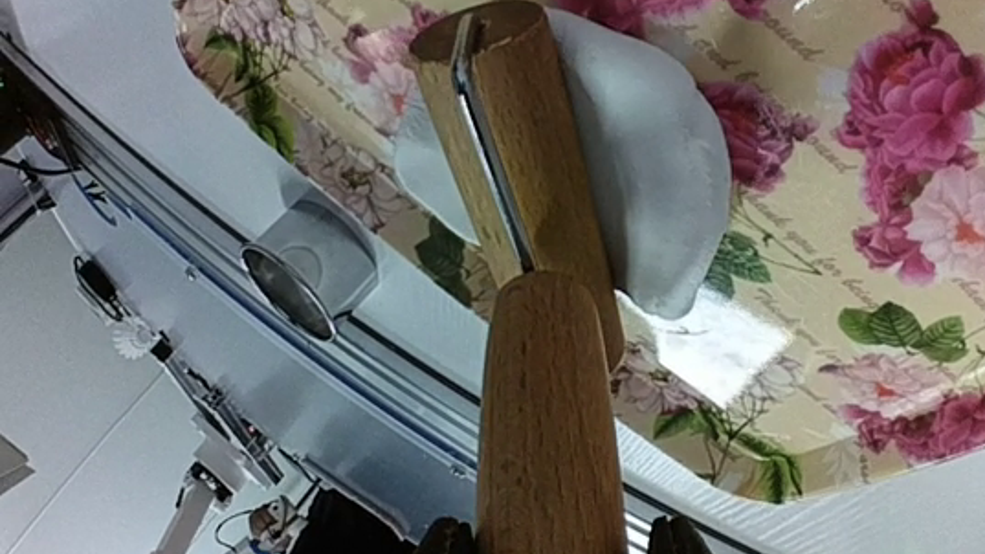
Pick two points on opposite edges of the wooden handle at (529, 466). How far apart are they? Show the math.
Real span ≈ 2.3 cm
Opposite edges: (479, 466), (617, 466)
Span in the image = 617 - 479 = 138 px
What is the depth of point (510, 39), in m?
0.114
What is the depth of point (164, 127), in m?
0.314
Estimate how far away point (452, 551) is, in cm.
8.0
